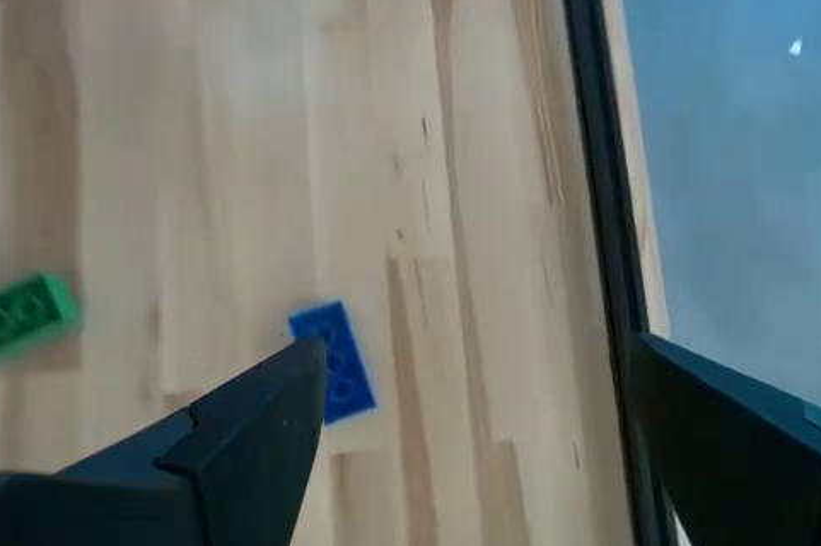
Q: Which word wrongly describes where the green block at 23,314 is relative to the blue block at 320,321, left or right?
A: right
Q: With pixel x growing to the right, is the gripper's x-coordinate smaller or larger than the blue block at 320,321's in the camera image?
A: larger
